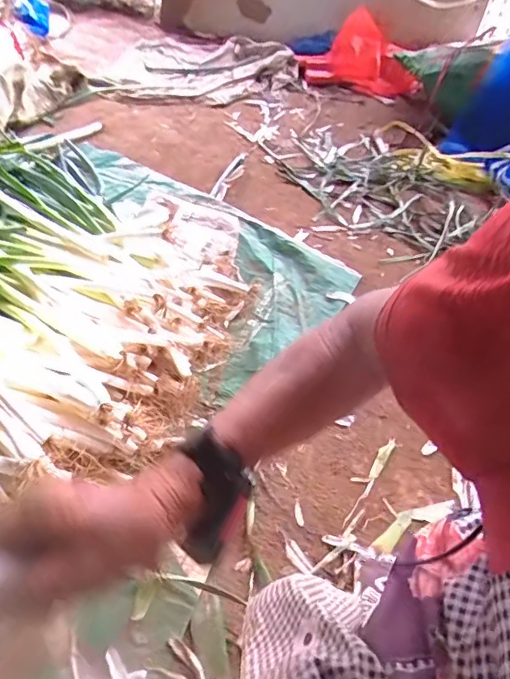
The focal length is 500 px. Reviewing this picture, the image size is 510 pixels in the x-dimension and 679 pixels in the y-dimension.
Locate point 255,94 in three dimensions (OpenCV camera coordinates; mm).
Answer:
(0, -836, 1673)

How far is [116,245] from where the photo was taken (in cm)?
105.1

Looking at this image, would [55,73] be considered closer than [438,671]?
No

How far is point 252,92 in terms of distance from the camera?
5.488ft

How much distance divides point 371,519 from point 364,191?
86.8 centimetres

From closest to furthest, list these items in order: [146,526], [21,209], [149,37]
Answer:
[146,526], [21,209], [149,37]

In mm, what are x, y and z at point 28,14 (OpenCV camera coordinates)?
(-877, -1261, 1863)

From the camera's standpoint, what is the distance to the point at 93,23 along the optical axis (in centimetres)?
208.6

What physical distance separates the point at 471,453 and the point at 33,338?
0.73 m

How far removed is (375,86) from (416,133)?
0.23 metres

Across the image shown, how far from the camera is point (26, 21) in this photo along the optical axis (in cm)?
184.3

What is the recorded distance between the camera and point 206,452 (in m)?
0.34

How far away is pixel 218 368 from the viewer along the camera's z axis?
1018 millimetres

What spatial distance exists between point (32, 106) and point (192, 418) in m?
1.30

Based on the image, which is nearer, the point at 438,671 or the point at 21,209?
the point at 438,671

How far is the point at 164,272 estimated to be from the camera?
103.4 centimetres

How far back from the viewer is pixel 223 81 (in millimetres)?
1664

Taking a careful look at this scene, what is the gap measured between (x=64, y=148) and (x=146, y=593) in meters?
1.22

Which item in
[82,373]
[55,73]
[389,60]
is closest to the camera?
[82,373]

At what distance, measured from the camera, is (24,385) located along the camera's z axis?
2.439 ft

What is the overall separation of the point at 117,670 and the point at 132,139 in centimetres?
141.9

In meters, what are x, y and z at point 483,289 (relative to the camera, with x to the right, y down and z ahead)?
(0.116, -0.026, 0.257)

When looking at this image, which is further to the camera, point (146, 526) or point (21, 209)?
point (21, 209)
